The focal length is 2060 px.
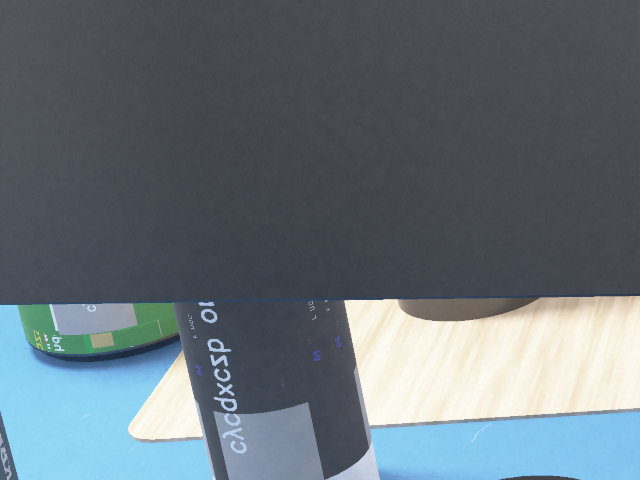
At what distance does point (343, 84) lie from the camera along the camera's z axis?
43.9 centimetres

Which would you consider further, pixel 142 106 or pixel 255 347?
pixel 255 347

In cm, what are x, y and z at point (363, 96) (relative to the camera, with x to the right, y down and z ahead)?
(0.9, -3.1, 43.8)

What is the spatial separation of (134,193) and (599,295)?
110mm

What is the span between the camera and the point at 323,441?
56.3 cm

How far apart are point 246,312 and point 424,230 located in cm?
11.2

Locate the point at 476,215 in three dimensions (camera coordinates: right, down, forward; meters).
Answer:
(0.033, -0.005, 0.438)

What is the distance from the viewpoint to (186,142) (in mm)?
461

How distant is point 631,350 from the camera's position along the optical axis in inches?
25.24

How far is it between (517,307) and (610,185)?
0.881 feet

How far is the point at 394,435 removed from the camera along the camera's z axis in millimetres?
619

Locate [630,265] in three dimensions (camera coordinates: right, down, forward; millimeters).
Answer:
(65, 5, 429)

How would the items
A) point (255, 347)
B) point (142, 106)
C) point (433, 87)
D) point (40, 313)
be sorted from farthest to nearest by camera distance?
point (40, 313)
point (255, 347)
point (142, 106)
point (433, 87)

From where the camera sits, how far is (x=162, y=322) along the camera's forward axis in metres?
0.711

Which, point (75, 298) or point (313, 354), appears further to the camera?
point (313, 354)

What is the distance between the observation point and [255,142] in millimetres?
453

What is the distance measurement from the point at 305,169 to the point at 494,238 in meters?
0.045

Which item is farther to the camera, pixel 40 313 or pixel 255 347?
pixel 40 313

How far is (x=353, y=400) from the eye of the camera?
570 millimetres

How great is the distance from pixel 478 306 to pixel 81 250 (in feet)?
0.757

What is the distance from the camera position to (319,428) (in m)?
0.562

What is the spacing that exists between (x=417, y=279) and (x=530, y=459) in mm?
152

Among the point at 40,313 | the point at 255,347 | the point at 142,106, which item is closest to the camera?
the point at 142,106
